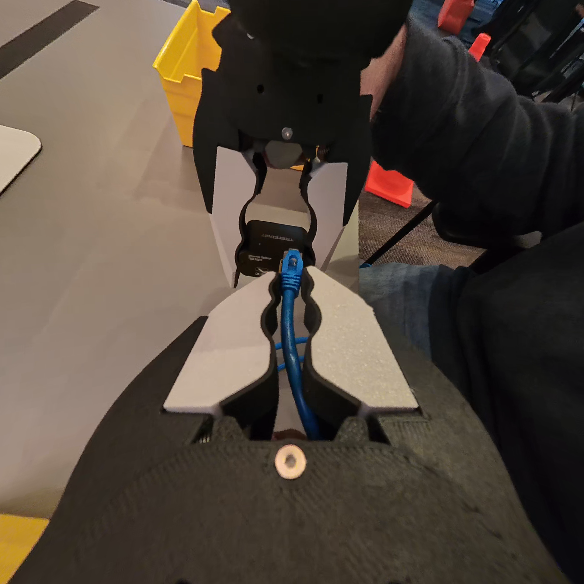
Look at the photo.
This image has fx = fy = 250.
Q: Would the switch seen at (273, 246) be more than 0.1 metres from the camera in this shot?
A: yep
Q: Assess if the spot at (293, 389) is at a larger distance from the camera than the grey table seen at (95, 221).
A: nope
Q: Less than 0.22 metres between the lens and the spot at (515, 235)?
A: nope
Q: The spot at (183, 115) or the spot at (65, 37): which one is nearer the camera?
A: the spot at (183, 115)
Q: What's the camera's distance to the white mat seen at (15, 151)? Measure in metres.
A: 0.315 metres
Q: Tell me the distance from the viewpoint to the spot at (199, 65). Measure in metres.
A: 0.418 metres
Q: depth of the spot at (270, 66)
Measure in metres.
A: 0.117 metres
